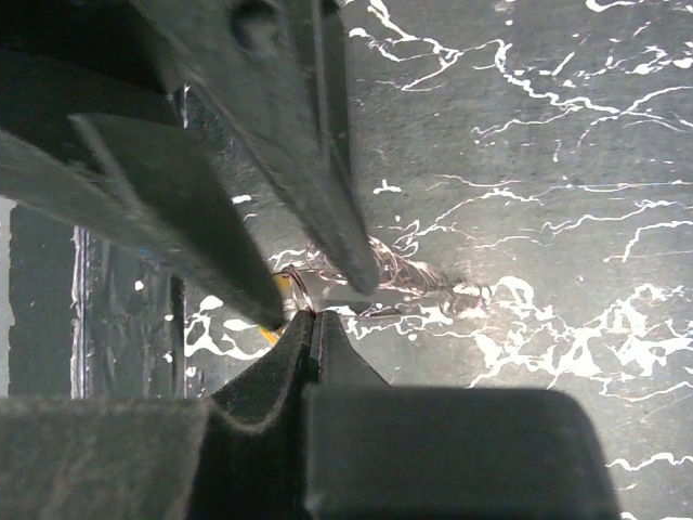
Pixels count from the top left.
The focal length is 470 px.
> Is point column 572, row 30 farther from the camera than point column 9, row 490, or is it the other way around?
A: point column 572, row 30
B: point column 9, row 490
A
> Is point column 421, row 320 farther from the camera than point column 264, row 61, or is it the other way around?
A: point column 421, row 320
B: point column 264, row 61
A
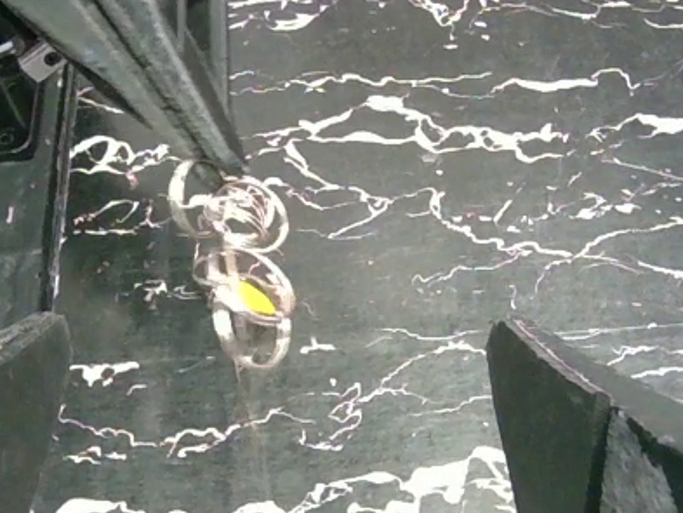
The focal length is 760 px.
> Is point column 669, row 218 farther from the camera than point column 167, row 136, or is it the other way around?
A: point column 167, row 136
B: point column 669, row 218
B
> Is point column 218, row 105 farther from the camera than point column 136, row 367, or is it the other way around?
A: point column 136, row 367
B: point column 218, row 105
A
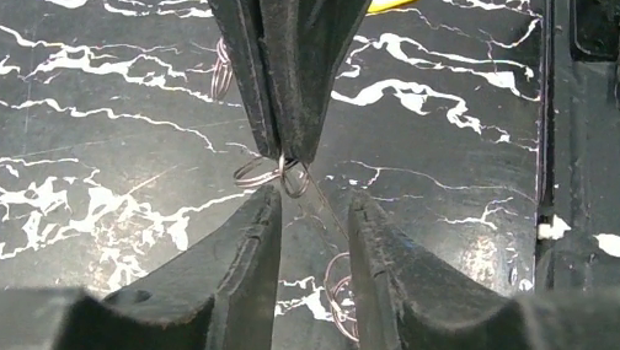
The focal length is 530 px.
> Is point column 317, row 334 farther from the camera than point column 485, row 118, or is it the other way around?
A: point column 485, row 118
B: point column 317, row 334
A
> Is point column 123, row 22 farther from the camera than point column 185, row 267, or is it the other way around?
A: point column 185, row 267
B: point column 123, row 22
B
